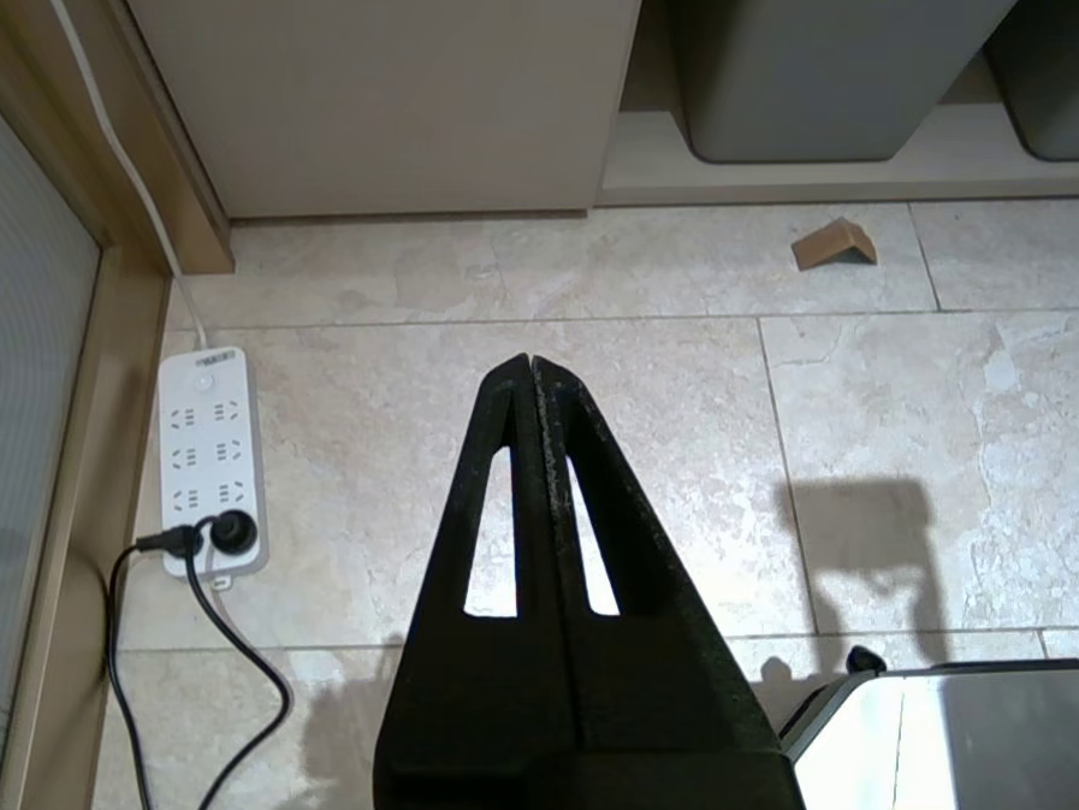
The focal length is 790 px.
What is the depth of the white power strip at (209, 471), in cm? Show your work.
Real size ~ 23.3 cm
Edge pixels: (199, 352), (219, 588)
Size in the image = sqrt((219 - 199)**2 + (588 - 352)**2) = 237 px
Distance = focal length * real size / size in the image = 790 * 23.3 / 237 = 77.7 cm
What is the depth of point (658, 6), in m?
0.954
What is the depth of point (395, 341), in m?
0.825
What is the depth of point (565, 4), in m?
0.626
